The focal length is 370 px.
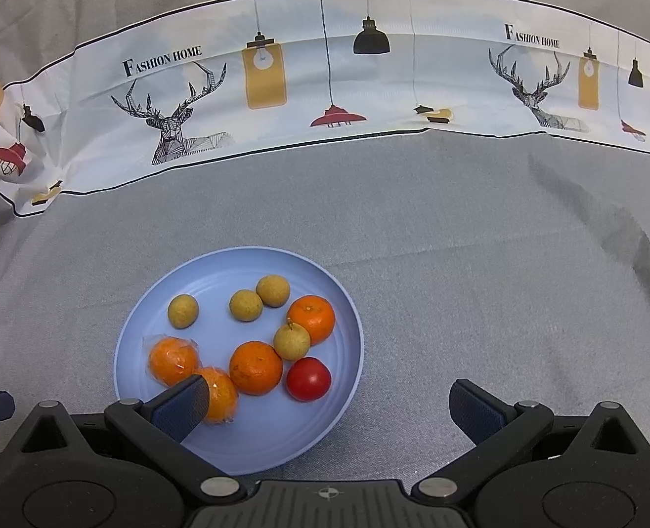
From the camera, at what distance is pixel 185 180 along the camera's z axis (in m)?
0.45

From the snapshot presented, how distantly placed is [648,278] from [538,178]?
0.621ft

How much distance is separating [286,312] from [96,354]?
0.18 metres

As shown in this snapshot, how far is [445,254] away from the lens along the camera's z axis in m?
0.34

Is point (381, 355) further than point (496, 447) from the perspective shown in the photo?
Yes

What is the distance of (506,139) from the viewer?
470 millimetres

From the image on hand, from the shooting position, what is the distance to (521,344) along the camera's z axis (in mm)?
272

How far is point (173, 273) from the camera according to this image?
1.037ft

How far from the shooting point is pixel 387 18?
479 mm

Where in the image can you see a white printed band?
[333, 86]

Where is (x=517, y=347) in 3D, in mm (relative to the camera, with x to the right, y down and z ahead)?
(159, 67, 269)

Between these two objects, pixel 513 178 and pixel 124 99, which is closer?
pixel 513 178

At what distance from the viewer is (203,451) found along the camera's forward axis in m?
0.23

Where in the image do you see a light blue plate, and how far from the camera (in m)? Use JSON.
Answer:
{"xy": [328, 422], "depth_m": 0.226}

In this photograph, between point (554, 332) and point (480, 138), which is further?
point (480, 138)

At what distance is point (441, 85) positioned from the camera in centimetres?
54.4

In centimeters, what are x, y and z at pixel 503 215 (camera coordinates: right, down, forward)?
(19.5, -5.6, 37.2)

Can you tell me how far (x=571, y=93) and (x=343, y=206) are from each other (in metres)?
0.55

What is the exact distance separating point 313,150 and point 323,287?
0.23 meters
